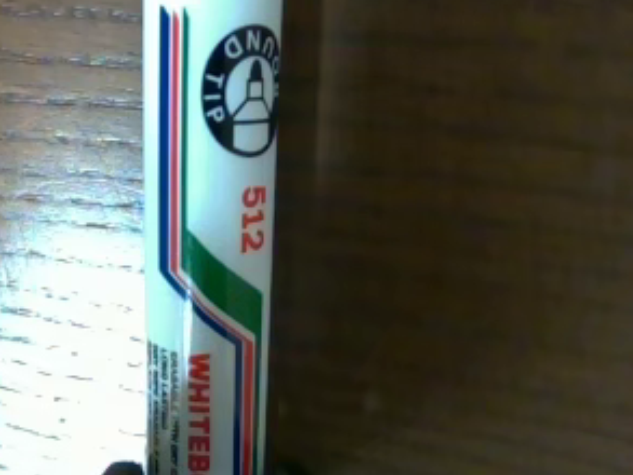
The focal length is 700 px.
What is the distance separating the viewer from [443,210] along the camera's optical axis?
3.42 inches

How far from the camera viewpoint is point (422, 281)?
0.089 meters

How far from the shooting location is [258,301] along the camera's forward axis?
7.8 centimetres

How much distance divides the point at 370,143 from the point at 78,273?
1.65 inches

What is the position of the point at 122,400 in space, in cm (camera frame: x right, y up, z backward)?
(-2.8, -2.3, -9.6)

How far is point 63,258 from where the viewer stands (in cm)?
9.1

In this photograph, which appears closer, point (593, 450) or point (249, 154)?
point (249, 154)

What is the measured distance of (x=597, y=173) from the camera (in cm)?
8.5

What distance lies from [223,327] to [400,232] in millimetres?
25

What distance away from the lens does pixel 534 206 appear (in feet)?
0.283

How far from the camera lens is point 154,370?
7.9 cm

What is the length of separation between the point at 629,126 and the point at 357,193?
1.19 inches

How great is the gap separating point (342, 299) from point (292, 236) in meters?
0.010

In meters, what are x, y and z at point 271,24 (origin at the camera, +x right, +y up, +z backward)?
(-0.005, 0.022, -0.072)

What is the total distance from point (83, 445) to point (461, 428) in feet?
0.174

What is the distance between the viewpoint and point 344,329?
0.091m

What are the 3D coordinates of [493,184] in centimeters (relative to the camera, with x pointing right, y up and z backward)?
(2.0, 0.6, -8.6)

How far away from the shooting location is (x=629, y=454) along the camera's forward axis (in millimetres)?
94
